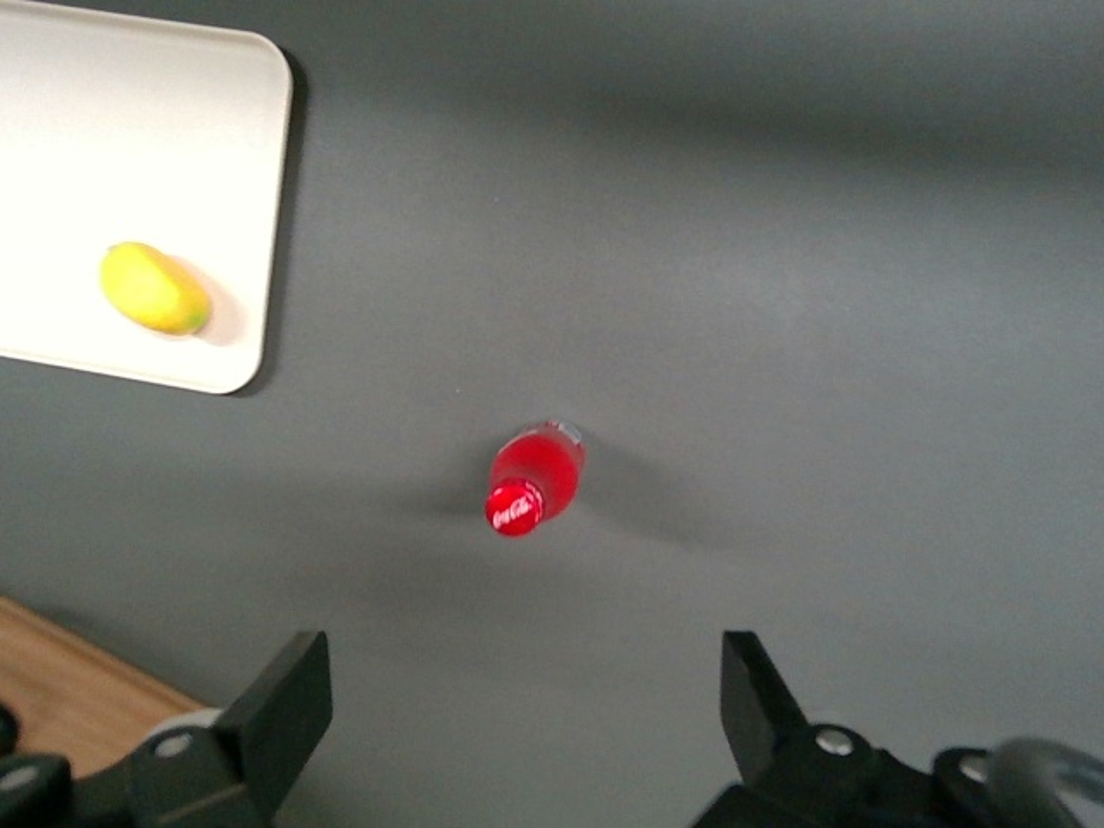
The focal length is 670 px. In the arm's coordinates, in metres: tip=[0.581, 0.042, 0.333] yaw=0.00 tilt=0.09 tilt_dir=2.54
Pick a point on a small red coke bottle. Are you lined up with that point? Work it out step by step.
Small red coke bottle: at (539, 466)
Where the gripper would land: (575, 473)
Offset right in the picture ≈ -0.017 m
Offset up in the picture ≈ 0.011 m
Picture right, in the arm's axes = (cos(yaw), sin(yaw)) = (cos(0.00), sin(0.00)) = (1.000, 0.000)
Picture up, in the arm's axes = (-sin(yaw), cos(yaw)) = (0.000, 1.000)
Move = offset right × picture right + offset up × picture up = -0.017 × (1.000, 0.000) + 0.011 × (0.000, 1.000) = (-0.017, 0.011) m
Target = tip + move = (0.581, 0.042) + (-0.017, 0.011) = (0.564, 0.053) m
Distance to move = √((-0.017)² + 0.011²) = 0.02025 m
Lined up (within 0.02 m)? 0.02025 ≥ 0.02, so no
